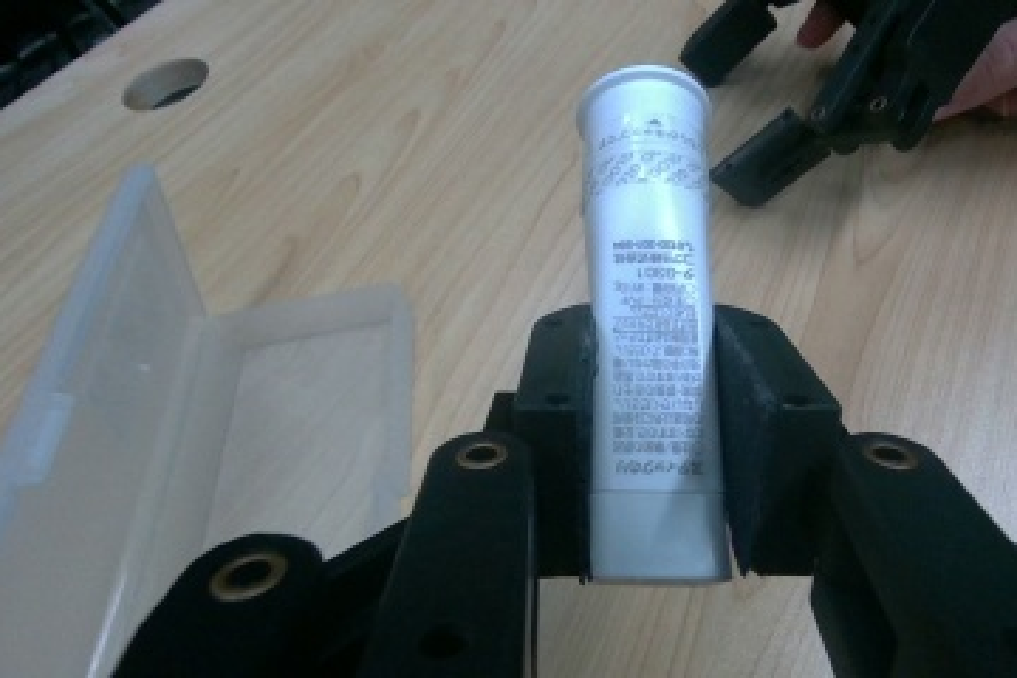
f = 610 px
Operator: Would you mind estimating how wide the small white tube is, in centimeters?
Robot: ~1.8cm
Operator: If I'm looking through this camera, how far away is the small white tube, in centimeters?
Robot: ~8.4cm
